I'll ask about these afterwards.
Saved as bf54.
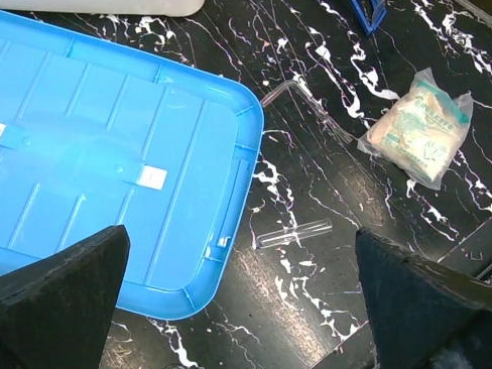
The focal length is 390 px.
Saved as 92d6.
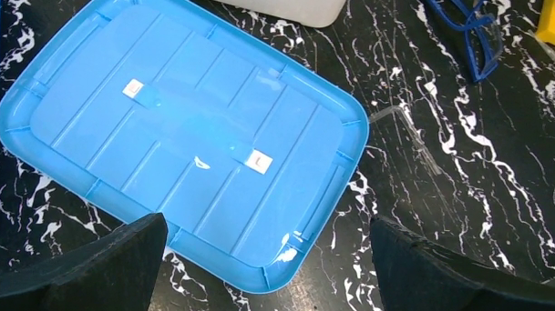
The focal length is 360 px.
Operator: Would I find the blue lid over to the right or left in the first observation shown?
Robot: left
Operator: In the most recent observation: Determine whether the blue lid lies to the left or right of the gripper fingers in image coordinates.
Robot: left
